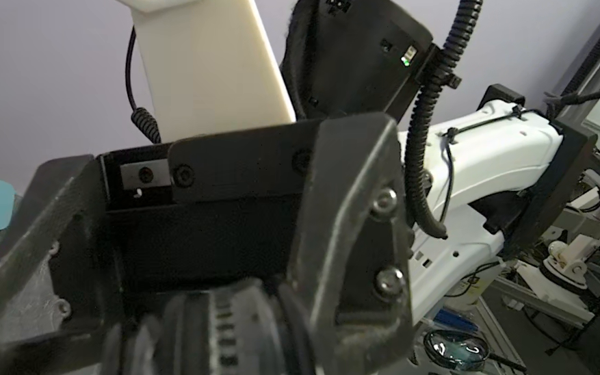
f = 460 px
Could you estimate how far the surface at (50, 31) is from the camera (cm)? 62.3 cm
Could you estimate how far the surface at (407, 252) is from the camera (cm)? 11.0 cm
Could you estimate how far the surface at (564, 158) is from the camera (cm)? 41.3 cm
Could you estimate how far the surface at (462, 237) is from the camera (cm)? 44.4 cm
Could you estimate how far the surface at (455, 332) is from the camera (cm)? 90.6 cm
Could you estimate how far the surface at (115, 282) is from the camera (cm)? 13.5 cm
